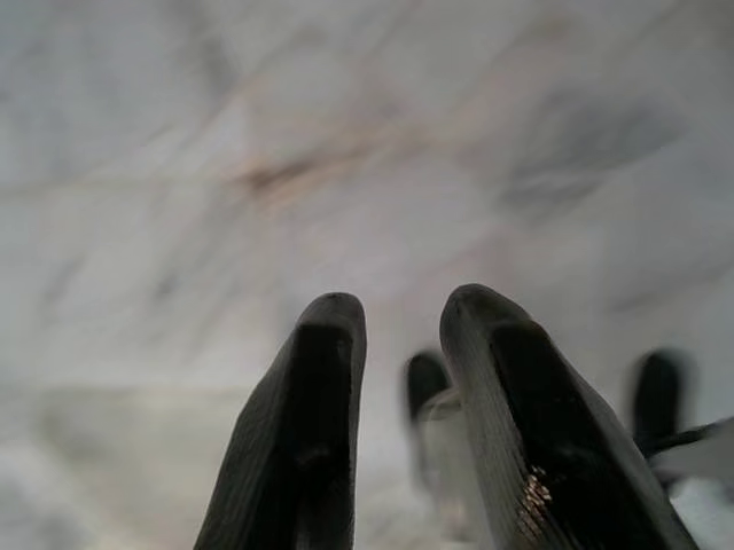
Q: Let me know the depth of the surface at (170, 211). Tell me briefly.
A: 77.8 cm, roughly.
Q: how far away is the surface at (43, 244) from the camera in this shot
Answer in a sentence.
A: It's roughly 80.4 cm from the lens.
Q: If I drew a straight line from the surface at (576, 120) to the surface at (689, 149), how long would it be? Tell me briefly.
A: approx 19.4 cm
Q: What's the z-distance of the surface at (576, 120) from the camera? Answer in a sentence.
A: I'd say 76.4 cm.
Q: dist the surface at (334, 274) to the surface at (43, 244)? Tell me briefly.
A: Around 53.0 cm.
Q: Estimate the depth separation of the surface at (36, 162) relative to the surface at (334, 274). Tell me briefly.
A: By about 12.2 cm.
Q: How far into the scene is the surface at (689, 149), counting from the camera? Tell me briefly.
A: Estimated at 76.6 cm.
